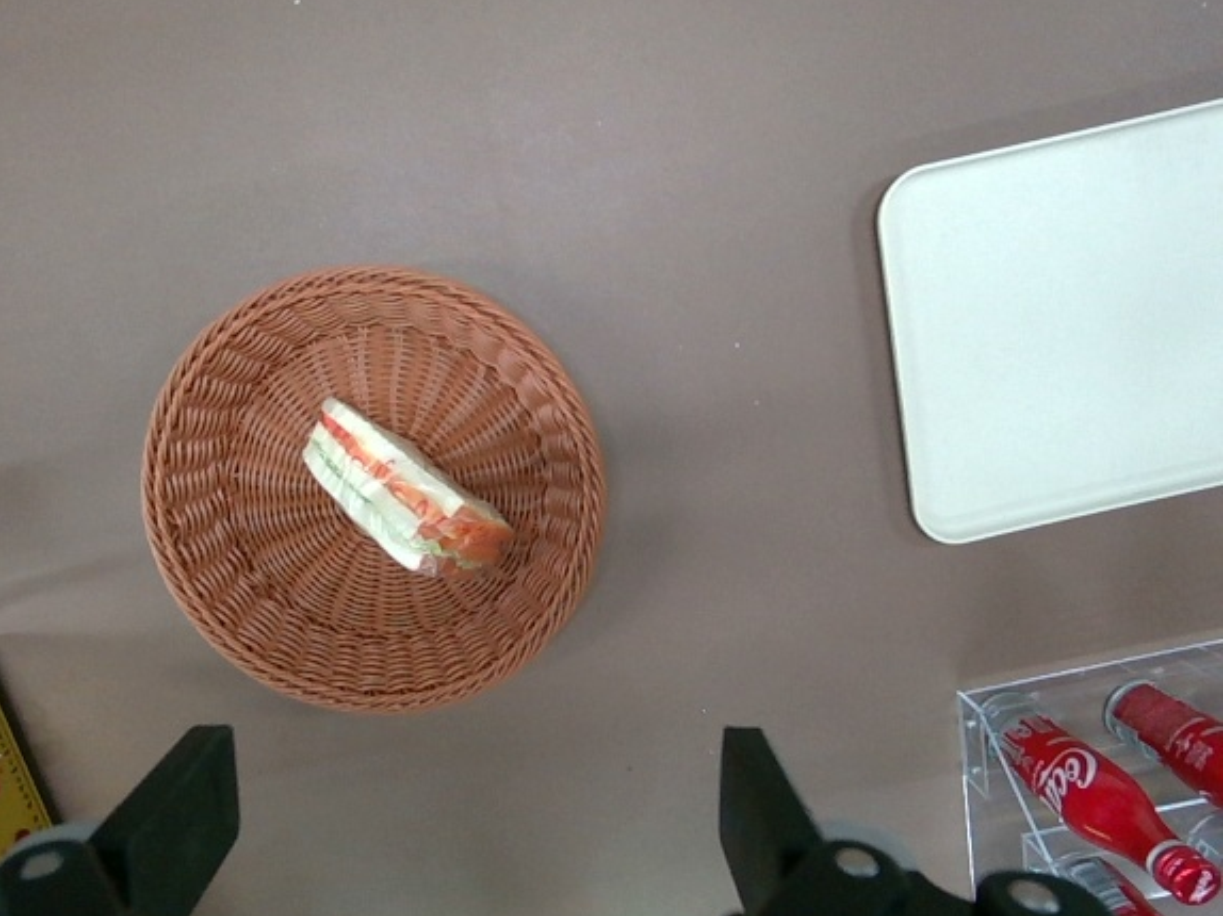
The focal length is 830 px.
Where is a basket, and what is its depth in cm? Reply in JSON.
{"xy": [224, 571], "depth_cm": 55.9}
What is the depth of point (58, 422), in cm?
56.2
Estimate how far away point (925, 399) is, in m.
0.580
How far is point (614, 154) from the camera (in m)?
0.539
